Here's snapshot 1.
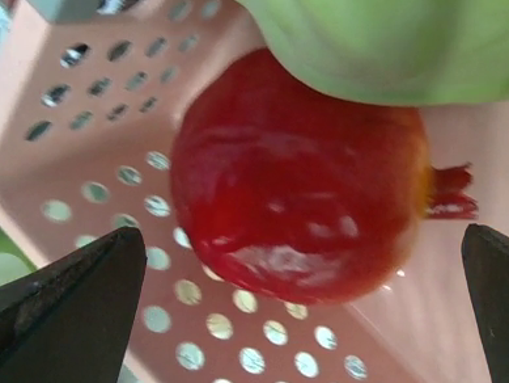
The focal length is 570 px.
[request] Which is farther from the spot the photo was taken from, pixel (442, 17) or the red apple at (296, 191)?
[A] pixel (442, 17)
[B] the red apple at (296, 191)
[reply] B
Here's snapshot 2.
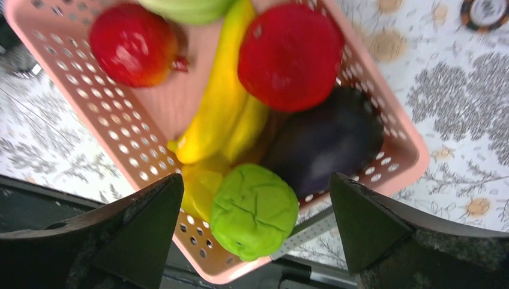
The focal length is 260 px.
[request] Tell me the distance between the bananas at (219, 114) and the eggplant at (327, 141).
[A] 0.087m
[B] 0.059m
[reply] A
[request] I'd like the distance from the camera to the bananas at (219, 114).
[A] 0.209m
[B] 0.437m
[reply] A
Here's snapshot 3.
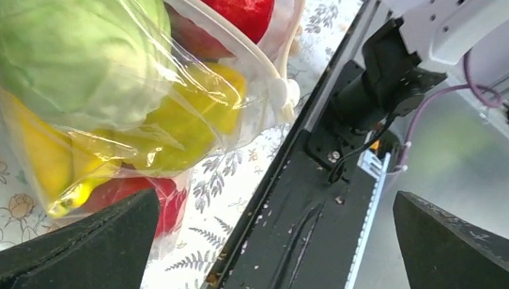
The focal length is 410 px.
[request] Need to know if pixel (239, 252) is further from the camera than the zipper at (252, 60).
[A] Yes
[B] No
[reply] A
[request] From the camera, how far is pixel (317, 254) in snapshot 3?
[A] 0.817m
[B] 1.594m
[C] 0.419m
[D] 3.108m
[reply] C
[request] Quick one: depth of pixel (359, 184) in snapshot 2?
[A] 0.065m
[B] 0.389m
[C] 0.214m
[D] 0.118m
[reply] D
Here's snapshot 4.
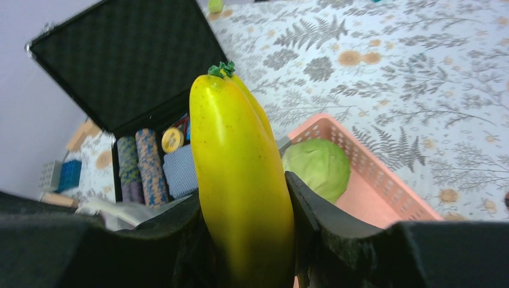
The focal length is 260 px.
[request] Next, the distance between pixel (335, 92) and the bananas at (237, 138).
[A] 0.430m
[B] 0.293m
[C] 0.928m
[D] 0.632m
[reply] A
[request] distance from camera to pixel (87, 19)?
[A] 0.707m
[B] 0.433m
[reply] B
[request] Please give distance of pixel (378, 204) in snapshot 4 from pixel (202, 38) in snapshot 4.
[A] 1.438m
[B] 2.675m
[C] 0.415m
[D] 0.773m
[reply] C
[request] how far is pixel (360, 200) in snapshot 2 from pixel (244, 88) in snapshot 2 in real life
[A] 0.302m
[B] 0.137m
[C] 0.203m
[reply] B
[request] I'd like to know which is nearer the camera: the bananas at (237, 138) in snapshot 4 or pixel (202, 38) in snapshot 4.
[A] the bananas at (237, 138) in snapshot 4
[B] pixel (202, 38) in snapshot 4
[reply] A
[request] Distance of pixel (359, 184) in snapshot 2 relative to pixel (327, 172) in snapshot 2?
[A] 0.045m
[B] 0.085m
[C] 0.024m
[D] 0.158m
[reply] B
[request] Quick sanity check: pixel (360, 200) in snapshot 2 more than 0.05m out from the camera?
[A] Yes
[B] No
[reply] A
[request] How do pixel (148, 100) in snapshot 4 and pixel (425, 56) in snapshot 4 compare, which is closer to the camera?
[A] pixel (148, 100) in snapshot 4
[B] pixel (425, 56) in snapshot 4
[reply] B
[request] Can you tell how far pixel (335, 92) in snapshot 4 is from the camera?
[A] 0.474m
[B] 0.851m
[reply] A
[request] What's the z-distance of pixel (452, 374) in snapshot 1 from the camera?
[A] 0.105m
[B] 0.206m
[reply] B
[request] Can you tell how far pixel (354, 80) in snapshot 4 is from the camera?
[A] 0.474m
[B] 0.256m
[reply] A
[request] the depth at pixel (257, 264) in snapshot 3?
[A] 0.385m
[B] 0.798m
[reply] A
